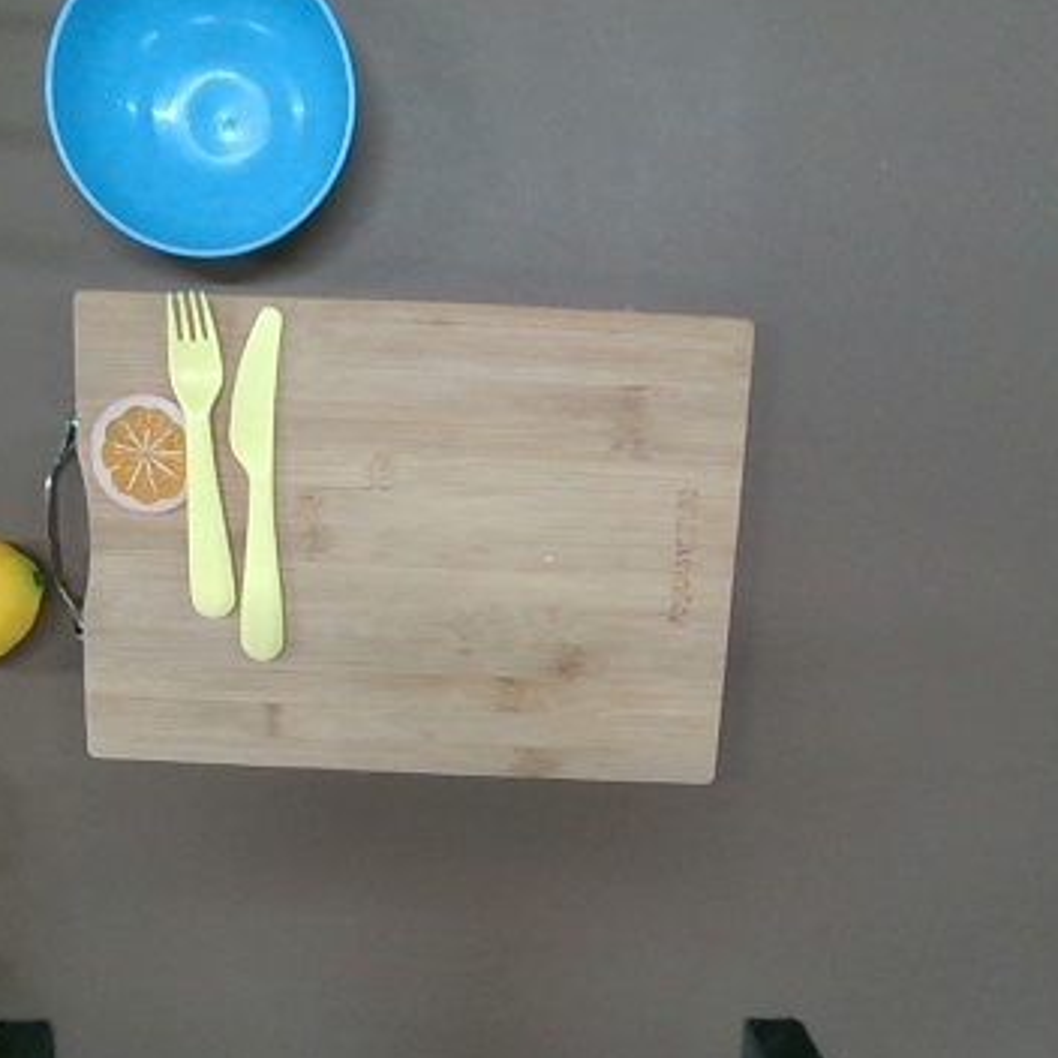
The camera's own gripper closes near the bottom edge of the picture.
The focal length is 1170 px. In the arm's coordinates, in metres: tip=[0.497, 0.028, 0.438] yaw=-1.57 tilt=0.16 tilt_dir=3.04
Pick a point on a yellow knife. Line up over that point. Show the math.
Yellow knife: pixel (256, 389)
Spot straight below the gripper: (468, 518)
Error right in the picture ≈ -0.101 m
Error up in the picture ≈ 0.066 m
Picture right, in the arm's axes = (cos(yaw), sin(yaw)) = (cos(-1.57), sin(-1.57)) = (0.001, -1.000)
Picture up, in the arm's axes = (-sin(yaw), cos(yaw)) = (1.000, 0.001)
Move = error right * picture right + error up * picture up = -0.101 * (0.001, -1.000) + 0.066 * (1.000, 0.001) = (0.066, 0.101) m
New position = tip + move = (0.497, 0.028) + (0.066, 0.101) = (0.563, 0.129) m
Length of the move = sqrt(0.066^2 + 0.101^2) = 0.121 m
Already lined up (within 0.02 m)? 0.121 >= 0.02, so no
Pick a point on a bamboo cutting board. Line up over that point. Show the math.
Bamboo cutting board: pixel (509, 479)
Spot straight below the gripper: (468, 518)
Error right in the picture ≈ 0.021 m
Error up in the picture ≈ 0.019 m
Picture right, in the arm's axes = (cos(yaw), sin(yaw)) = (cos(-1.57), sin(-1.57)) = (0.001, -1.000)
Picture up, in the arm's axes = (-sin(yaw), cos(yaw)) = (1.000, 0.001)
Move = error right * picture right + error up * picture up = 0.021 * (0.001, -1.000) + 0.019 * (1.000, 0.001) = (0.019, -0.021) m
New position = tip + move = (0.497, 0.028) + (0.019, -0.021) = (0.516, 0.007) m
Length of the move = sqrt(0.019^2 + (-0.021)^2) = 0.028 m
Already lined up (within 0.02 m)? 0.028 >= 0.02, so no
